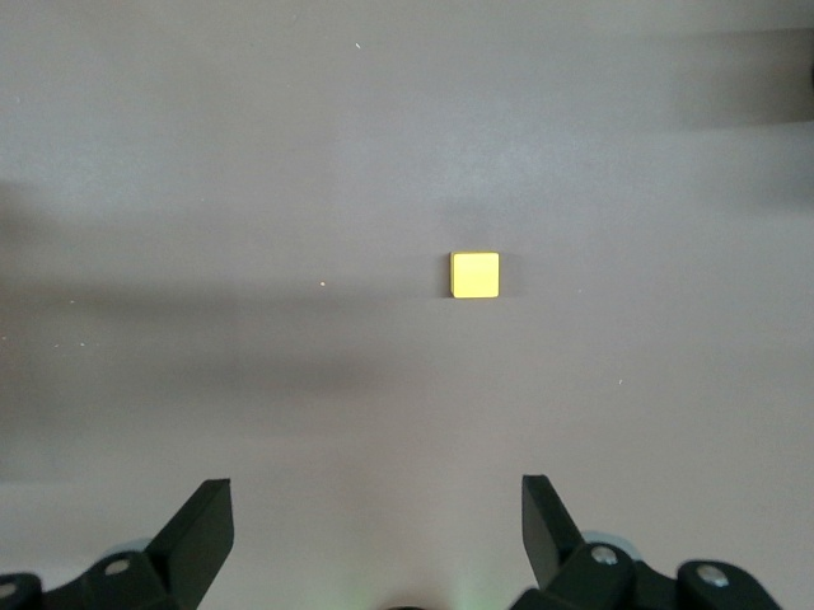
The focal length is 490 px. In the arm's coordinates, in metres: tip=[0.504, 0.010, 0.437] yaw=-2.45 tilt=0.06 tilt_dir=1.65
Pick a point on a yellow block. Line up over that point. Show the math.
Yellow block: at (476, 270)
Going straight down, the gripper lands at: (409, 297)
Error right in the image ≈ 0.075 m
Error up in the image ≈ 0.036 m
Image right, in the arm's axes = (cos(yaw), sin(yaw)) = (cos(-2.45), sin(-2.45)) = (-0.770, -0.638)
Image up, in the arm's axes = (-sin(yaw), cos(yaw)) = (0.638, -0.770)
Move = error right * image right + error up * image up = 0.075 * (-0.770, -0.638) + 0.036 * (0.638, -0.770) = (-0.035, -0.076) m
Goal = tip + move = (0.504, 0.010) + (-0.035, -0.076) = (0.469, -0.066) m
Distance to move = sqrt((-0.035)^2 + (-0.076)^2) = 0.084 m
Lined up before moving (within 0.02 m)? 0.084 >= 0.02, so no
